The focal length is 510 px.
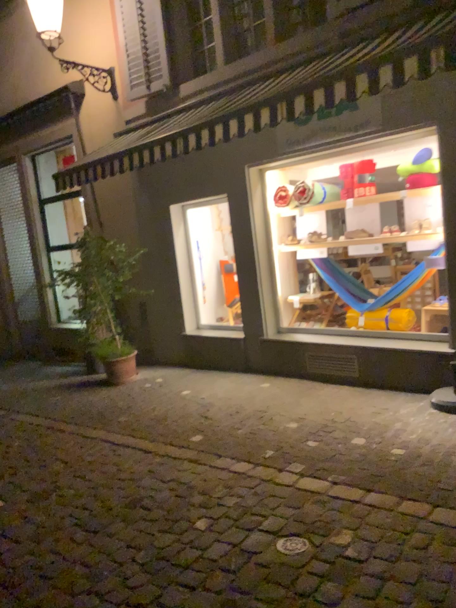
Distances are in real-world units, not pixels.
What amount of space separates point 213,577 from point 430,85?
4003mm

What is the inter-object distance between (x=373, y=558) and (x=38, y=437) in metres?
3.53

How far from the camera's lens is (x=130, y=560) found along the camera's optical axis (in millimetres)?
2721

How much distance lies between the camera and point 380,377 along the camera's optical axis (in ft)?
16.3

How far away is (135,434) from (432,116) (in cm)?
382

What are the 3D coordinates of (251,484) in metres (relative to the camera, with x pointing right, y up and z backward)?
(0.17, -1.25, -3.41)

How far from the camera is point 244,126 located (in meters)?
4.15

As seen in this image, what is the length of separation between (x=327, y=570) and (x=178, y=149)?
12.2ft

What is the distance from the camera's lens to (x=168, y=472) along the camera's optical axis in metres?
3.76

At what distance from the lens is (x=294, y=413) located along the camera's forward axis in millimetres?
4562

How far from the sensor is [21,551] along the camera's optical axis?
2951 mm

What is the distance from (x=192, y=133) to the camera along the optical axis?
4602 millimetres

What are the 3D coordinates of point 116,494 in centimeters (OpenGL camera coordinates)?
(-77, -136, -353)

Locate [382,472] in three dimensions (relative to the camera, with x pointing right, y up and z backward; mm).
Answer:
(1011, -1140, -3311)

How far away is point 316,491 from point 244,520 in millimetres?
515

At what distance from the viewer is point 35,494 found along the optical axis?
146 inches

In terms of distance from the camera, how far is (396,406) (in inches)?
172
